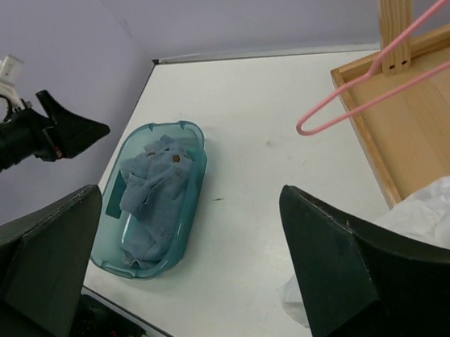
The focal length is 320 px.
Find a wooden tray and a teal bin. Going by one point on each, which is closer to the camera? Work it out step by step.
Wooden tray: pixel (404, 131), depth ≈ 58.0 cm
Teal bin: pixel (115, 225), depth ≈ 78.9 cm
Compare the depths: 58.0 < 78.9
Answer: wooden tray
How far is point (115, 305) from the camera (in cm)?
70.9
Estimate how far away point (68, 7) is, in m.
0.867
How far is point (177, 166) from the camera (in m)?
0.692
